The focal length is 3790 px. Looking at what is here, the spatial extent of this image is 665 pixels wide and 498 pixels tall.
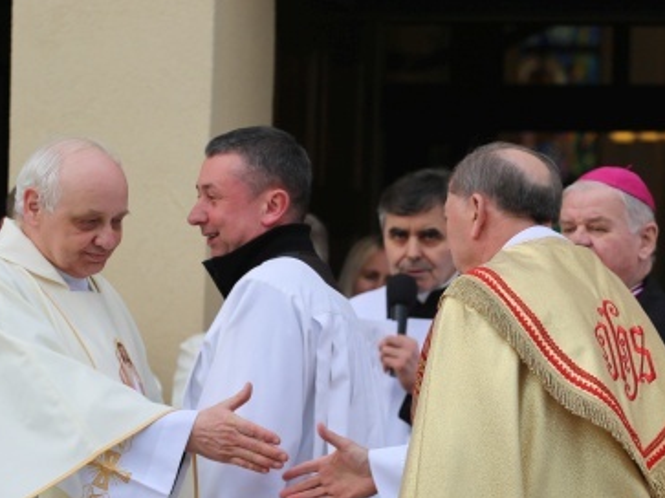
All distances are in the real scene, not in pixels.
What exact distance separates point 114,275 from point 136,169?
14.5 inches

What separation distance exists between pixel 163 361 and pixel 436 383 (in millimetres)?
4466

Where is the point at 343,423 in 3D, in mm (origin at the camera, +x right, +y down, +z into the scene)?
(29, 460, 9955)

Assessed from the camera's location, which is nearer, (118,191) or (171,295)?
(118,191)

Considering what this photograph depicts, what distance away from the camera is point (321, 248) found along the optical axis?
45.4 feet

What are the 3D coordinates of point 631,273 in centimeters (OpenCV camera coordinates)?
(85, 7, 1084)

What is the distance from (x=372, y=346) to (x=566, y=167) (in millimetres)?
7768

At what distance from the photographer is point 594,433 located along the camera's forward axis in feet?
27.6

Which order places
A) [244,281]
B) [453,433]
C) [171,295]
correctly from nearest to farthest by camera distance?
[453,433] → [244,281] → [171,295]

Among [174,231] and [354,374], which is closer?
[354,374]

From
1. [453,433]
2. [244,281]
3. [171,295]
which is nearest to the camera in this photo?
[453,433]

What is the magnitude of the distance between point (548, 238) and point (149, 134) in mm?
4181

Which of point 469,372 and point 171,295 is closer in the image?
point 469,372

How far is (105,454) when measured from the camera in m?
9.58

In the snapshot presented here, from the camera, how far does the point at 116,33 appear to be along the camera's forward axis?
42.3 ft

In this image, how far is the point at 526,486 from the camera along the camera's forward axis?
27.2 feet

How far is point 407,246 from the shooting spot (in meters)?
12.7

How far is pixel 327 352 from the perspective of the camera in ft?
32.7

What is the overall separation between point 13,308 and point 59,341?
16 centimetres

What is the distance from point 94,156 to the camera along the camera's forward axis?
33.1ft

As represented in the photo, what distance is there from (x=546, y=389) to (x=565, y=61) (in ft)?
34.8

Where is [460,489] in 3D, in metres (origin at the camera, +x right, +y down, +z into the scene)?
(0.28, 0.52, 8.19)

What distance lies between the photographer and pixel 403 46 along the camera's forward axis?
1877 centimetres
